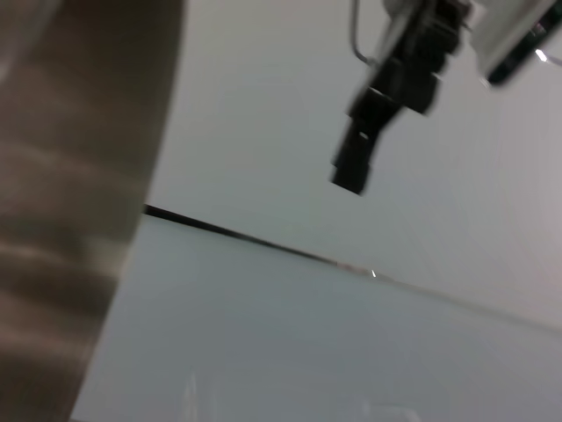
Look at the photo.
[INFO] the point at [512, 387] compared to the point at [90, 408], nearer: The point at [90, 408]
[INFO] estimated depth of the point at [321, 144]: 80.7 cm
[INFO] the point at [322, 343] vs the point at [175, 185] farther: The point at [175, 185]
[INFO] camera depth of the point at [448, 383]: 73.6 cm
[INFO] measured depth of the point at [328, 316]: 78.9 cm
